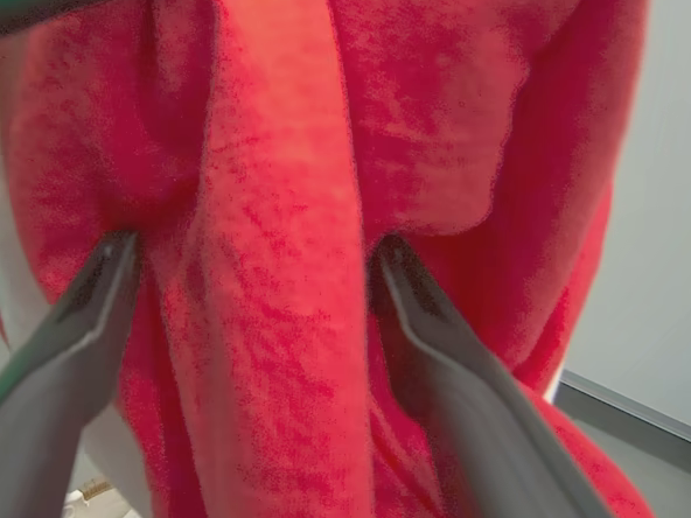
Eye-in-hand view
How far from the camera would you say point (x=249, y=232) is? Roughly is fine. about 8cm
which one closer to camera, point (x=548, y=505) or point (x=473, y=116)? point (x=548, y=505)
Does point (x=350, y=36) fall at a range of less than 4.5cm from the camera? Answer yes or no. no
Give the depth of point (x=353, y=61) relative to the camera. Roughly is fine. about 9cm
